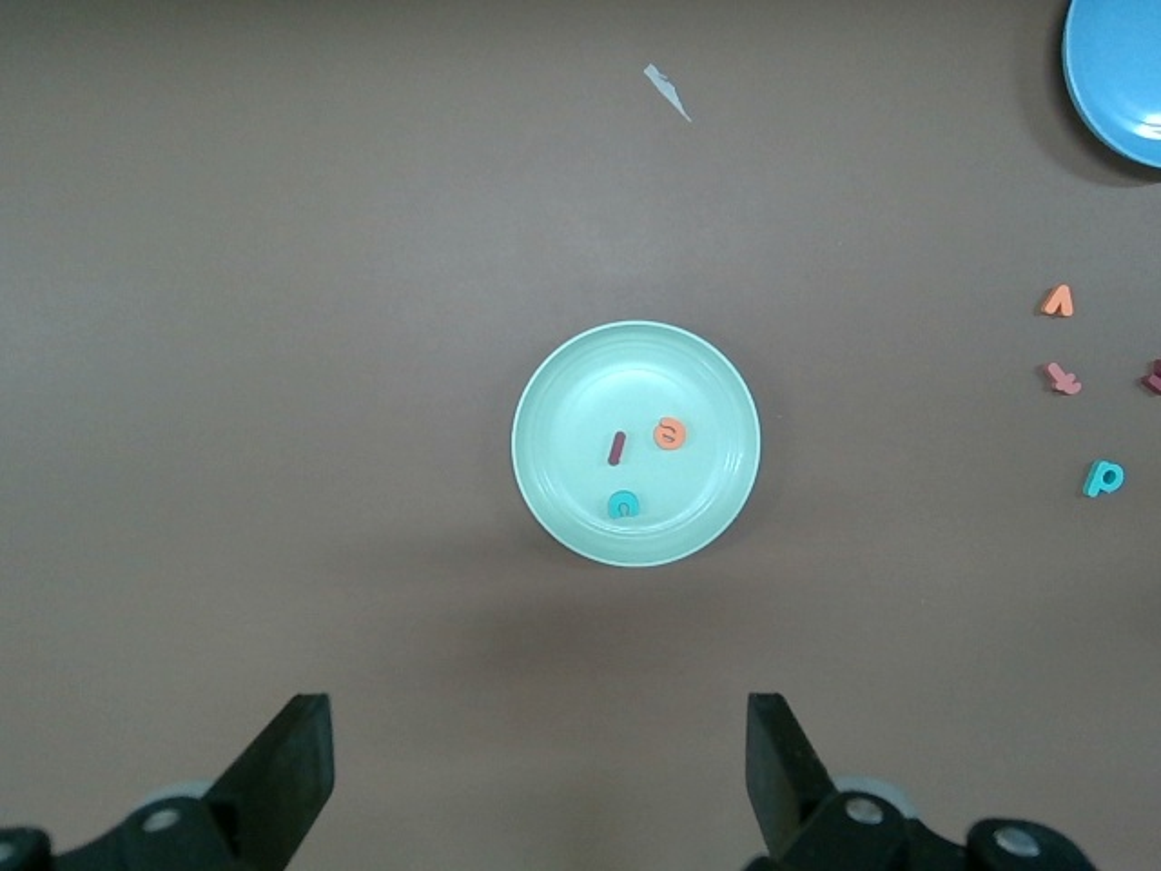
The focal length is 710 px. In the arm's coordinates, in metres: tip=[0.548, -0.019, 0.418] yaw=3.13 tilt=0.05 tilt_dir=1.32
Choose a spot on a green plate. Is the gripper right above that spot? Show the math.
Green plate: at (643, 508)
Going straight down, the gripper lands at: (579, 451)
Offset right in the picture: about 0.052 m
Offset up in the picture: about -0.049 m
Picture right, in the arm's axes = (cos(yaw), sin(yaw)) = (cos(3.13), sin(3.13)) = (-1.000, 0.012)
Picture up, in the arm's axes = (-sin(yaw), cos(yaw)) = (-0.012, -1.000)
Move = offset right * picture right + offset up * picture up = 0.052 * (-1.000, 0.012) + (-0.049) * (-0.012, -1.000) = (-0.051, 0.050) m
Target = tip + move = (0.548, -0.019) + (-0.051, 0.050) = (0.497, 0.031) m
Length of the move = sqrt((-0.051)^2 + 0.050^2) = 0.071 m
Lined up (within 0.02 m)? 0.071 >= 0.02, so no
